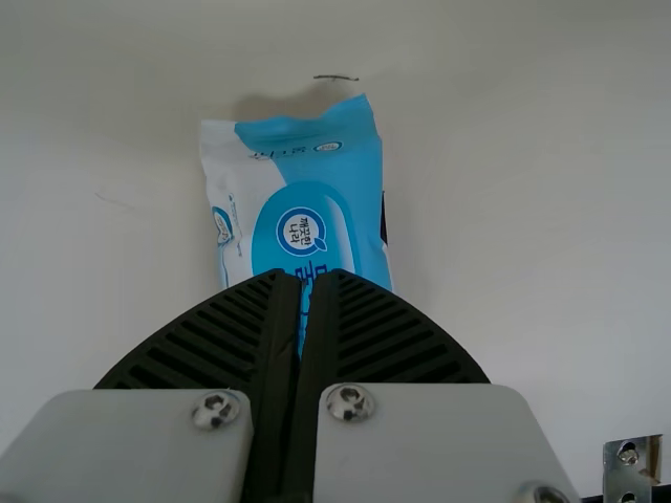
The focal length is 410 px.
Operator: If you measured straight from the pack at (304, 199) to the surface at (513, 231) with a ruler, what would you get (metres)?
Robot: Looks like 0.13 metres.
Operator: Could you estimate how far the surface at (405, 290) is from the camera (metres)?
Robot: 0.23 metres or so.
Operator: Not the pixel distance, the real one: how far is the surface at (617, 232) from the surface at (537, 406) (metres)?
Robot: Close to 0.12 metres.
